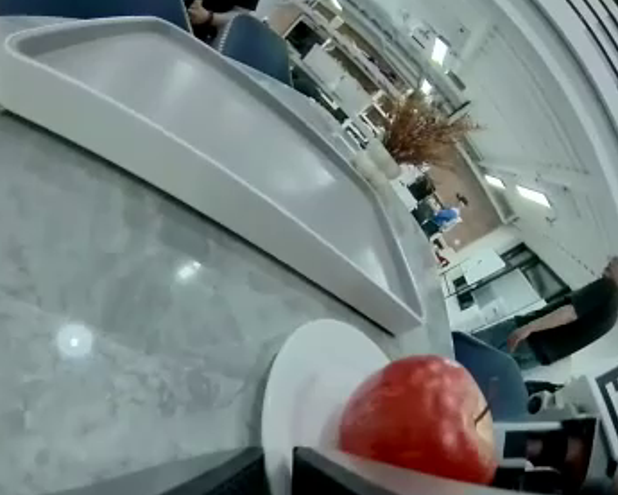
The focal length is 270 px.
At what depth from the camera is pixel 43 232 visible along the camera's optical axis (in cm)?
8.3

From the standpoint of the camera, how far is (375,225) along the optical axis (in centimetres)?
38.0

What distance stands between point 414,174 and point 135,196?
5.759m

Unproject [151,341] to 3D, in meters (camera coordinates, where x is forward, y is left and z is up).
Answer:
(0.090, 0.062, -0.035)

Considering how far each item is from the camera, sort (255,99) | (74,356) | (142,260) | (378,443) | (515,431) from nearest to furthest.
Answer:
(74,356)
(378,443)
(142,260)
(515,431)
(255,99)

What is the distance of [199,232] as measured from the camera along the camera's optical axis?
14.7 centimetres

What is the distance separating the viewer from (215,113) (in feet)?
0.773

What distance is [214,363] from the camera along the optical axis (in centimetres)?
10.5

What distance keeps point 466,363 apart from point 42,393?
0.997 metres

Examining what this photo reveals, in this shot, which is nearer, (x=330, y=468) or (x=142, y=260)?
(x=330, y=468)

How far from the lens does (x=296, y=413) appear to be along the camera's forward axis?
4.50 inches

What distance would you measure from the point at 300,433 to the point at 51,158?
0.187 meters

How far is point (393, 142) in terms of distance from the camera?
1.953 ft

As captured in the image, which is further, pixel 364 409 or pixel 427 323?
pixel 427 323

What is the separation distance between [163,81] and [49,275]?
0.205 m

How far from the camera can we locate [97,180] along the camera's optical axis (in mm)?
117

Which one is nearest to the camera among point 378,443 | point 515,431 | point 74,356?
point 74,356

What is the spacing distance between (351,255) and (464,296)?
6.070 meters

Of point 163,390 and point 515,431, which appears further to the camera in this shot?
point 515,431

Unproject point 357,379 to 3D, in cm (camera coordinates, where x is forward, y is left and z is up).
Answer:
(14.9, -3.1, -7.8)

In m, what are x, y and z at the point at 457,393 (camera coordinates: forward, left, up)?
(0.100, -0.067, -0.060)

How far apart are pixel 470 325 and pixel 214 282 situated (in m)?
5.264

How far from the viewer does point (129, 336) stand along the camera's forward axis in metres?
0.085
